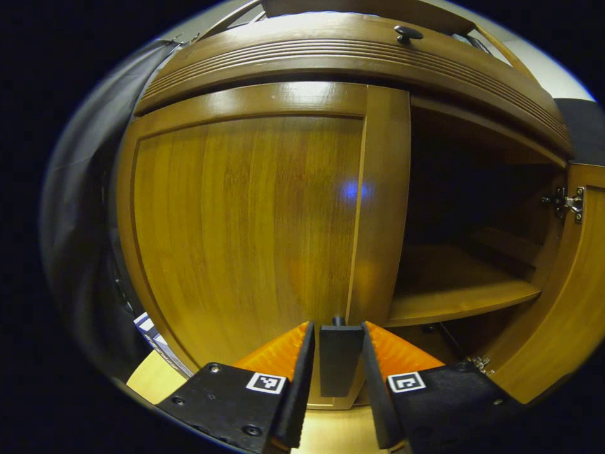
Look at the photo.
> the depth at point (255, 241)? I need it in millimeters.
~143mm
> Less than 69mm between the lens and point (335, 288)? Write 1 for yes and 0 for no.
0
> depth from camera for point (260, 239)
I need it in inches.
~5.6in
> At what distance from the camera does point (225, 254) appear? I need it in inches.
~5.9in
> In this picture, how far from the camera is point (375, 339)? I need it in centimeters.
~10.3cm
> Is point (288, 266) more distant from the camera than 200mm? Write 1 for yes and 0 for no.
0
